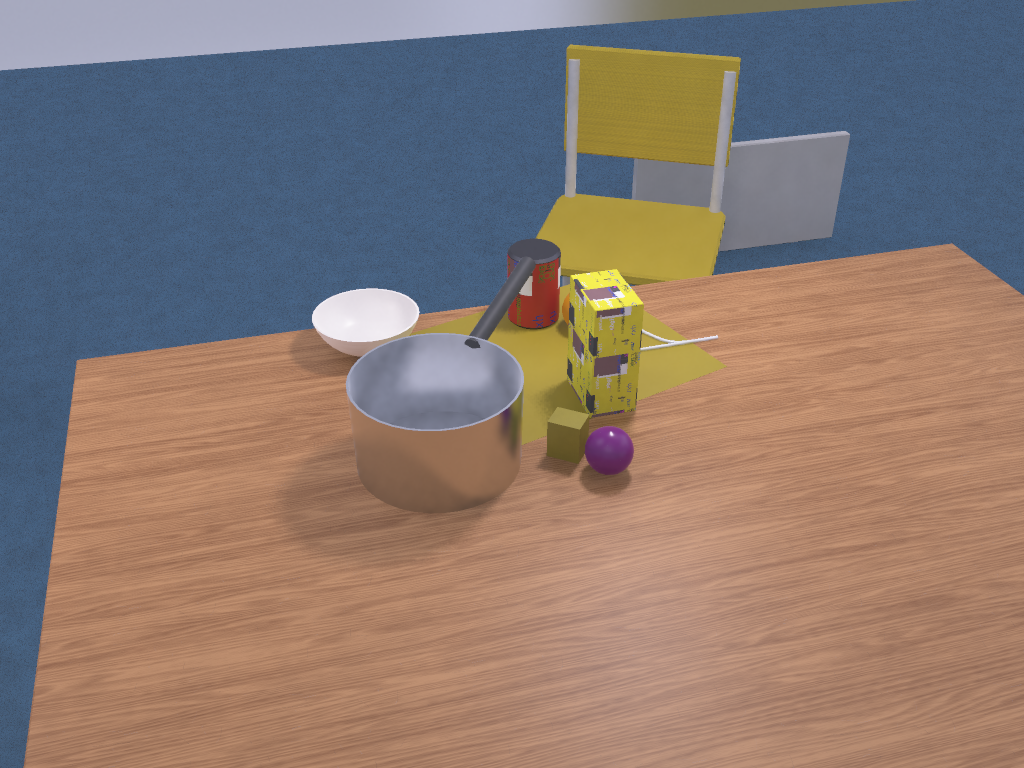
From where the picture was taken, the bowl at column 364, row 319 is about 151cm away.
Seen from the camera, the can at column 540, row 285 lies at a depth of 147cm.
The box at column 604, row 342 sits 128cm from the camera.
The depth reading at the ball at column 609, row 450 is 120cm.
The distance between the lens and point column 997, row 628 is 104cm.
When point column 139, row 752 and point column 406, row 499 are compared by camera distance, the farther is point column 406, row 499.
